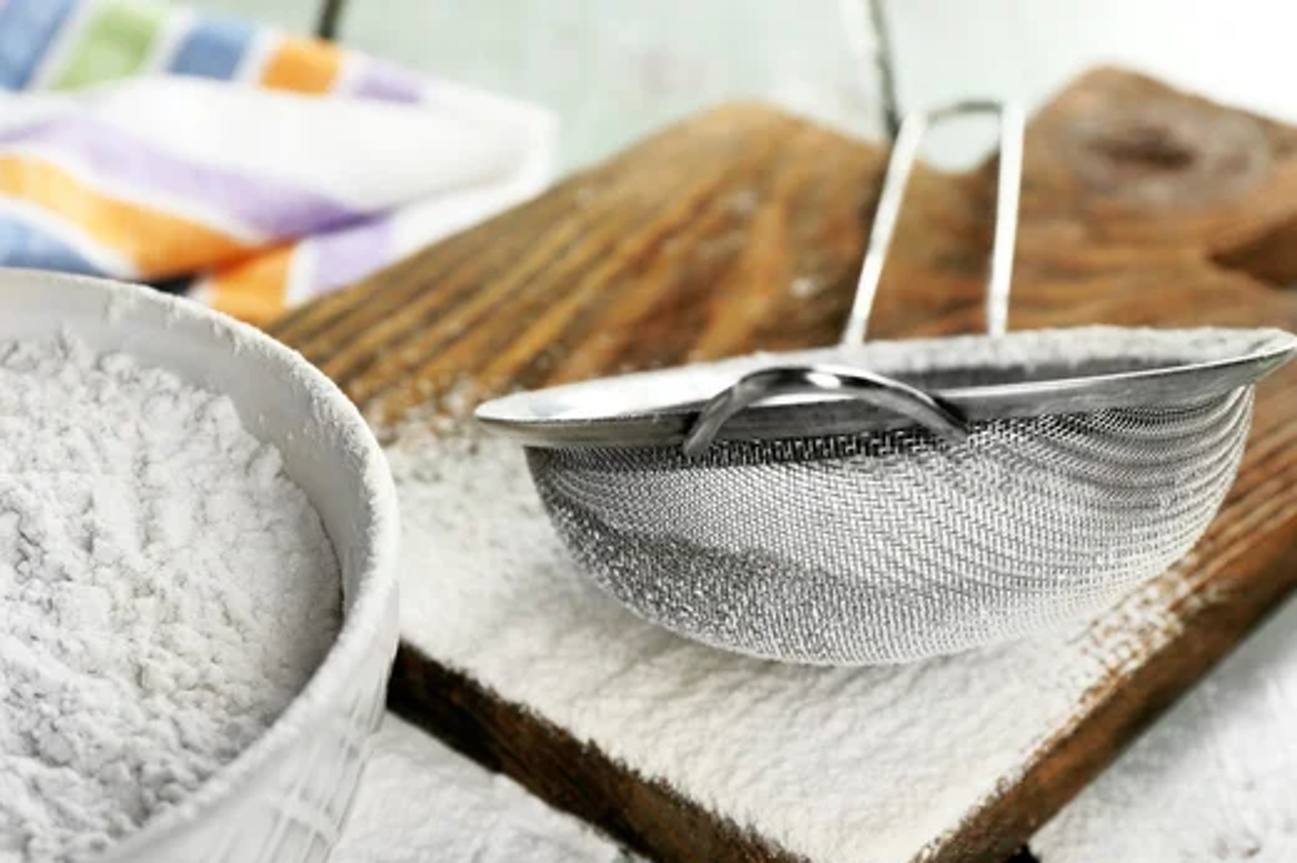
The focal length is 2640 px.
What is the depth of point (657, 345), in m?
0.569
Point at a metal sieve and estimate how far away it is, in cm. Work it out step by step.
Pixel: (899, 470)
Opposite edges: (547, 507), (1243, 425)
Size in pixels = sqrt((1243 - 547)**2 + (507 - 425)**2) = 701 px
Actual size ~ 12.3 cm
Distance from the camera = focal length * actual size / size in pixels = 2640 * 12.3 / 701 = 46.3 cm
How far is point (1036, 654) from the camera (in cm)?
49.0
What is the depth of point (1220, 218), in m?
0.619
